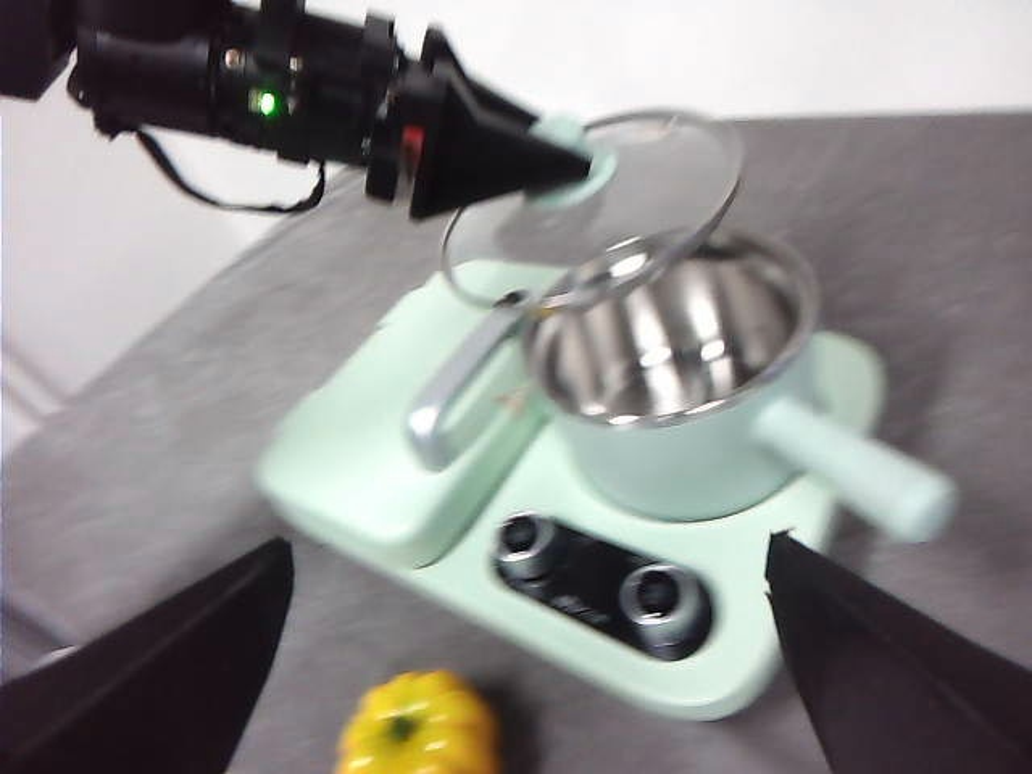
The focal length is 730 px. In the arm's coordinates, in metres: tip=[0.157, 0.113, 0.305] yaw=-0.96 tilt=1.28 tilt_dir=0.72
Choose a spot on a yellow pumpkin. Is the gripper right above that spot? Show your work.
Yellow pumpkin: pixel (421, 724)
Where the gripper would land: below the picture
Error right in the picture ≈ -0.142 m
Error up in the picture ≈ 0.101 m
Picture right, in the arm's axes = (cos(yaw), sin(yaw)) = (cos(-0.96), sin(-0.96)) = (0.574, -0.819)
Picture up, in the arm's axes = (-sin(yaw), cos(yaw)) = (0.819, 0.574)
Move = error right × picture right + error up × picture up = -0.142 × (0.574, -0.819) + 0.101 × (0.819, 0.574) = (0.001, 0.174) m
Target = tip + move = (0.157, 0.113) + (0.001, 0.174) = (0.158, 0.287) m
Length of the move = √(0.001² + 0.174²) = 0.174 m
Lined up (within 0.02 m)? 0.174 ≥ 0.02, so no
